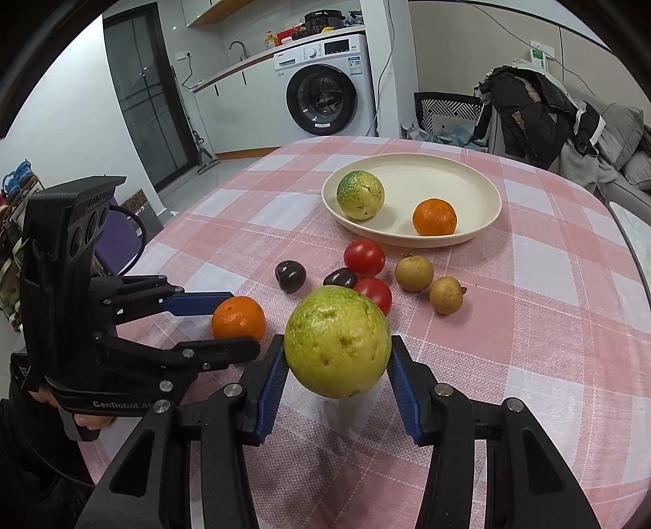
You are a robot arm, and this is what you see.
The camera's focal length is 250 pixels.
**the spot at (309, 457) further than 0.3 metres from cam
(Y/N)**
N.

